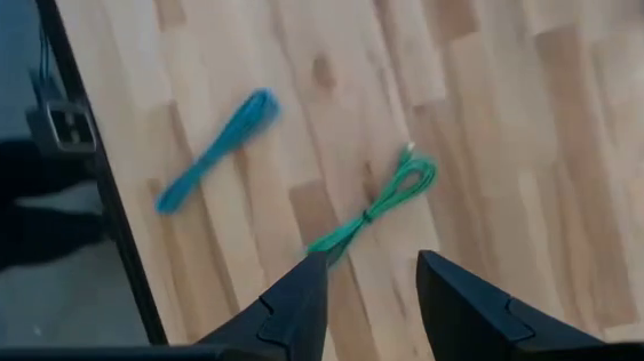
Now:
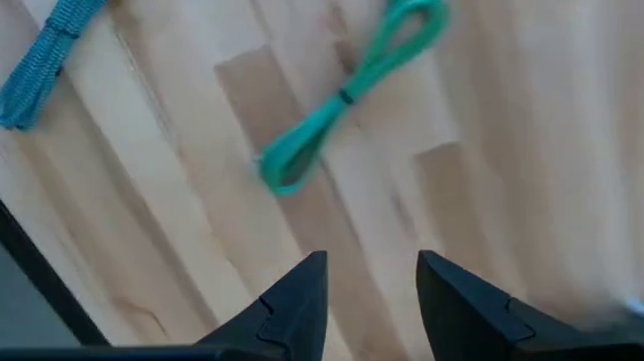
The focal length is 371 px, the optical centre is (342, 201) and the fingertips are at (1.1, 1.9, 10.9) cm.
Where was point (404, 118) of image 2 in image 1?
[405, 235]
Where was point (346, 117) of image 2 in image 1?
[366, 231]
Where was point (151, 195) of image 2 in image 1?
[232, 265]
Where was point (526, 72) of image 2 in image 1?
[489, 214]
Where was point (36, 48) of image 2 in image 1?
[189, 172]
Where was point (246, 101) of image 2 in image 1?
[303, 212]
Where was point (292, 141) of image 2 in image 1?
[329, 240]
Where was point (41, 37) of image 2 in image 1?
[194, 166]
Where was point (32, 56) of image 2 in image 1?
[186, 176]
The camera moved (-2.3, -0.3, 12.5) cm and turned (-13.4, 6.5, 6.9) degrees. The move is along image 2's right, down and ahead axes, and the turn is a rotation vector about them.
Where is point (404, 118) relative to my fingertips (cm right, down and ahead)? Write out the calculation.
Match in image 1: (405, 235)
Lens distortion: small
With the camera's turn undone = (405, 235) rotated by (13.4, -6.5, -6.9) degrees = (361, 143)
Disparity in x = 361 - 404 = -43 px
Pixels from centre = 361 - 342 = 19 px
Depth = (focal length * move right - pixels from centre * move ahead) / disparity = (371 * (-2.3) - 19 * 12.5) / (-43) = (-853.3 - 237.5) / (-43) = -1090.8 / (-43) = 25.4 cm
Right of the camera = (x - centre x) * depth / focal length = (404 - 342) * 25.4 / 371 = 4.2 cm
Down from the camera = (y - centre y) * depth / focal length = (118 - 201) * 25.4 / 371 = -5.7 cm
From the fingertips = (right, down, depth) - fingertips = (4.2, -5.7, 25.4) - (1.1, 1.9, 10.9) = (3.1, -7.6, 14.5) cm
Would the fingertips close on that exact spot? no
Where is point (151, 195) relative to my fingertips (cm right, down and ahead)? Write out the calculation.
Match in image 1: (232, 265)
Lens distortion: small
With the camera's turn undone = (232, 265) rotated by (13.4, -6.5, -6.9) degrees = (190, 194)
Disparity in x = 190 - 151 = 39 px
Pixels from centre = 190 - 342 = -152 px
Depth = (focal length * move right - pixels from centre * move ahead) / disparity = (371 * (-2.3) - (-152) * 12.5) / 39 = (-853.3 - (-1900)) / 39 = 1046.7 / 39 = 26.8 cm
Right of the camera = (x - centre x) * depth / focal length = (151 - 342) * 26.8 / 371 = -13.8 cm
Down from the camera = (y - centre y) * depth / focal length = (195 - 201) * 26.8 / 371 = -0.4 cm
From the fingertips = (right, down, depth) - fingertips = (-13.8, -0.4, 26.8) - (1.1, 1.9, 10.9) = (-14.9, -2.3, 15.9) cm
Would the fingertips close on that exact spot? no
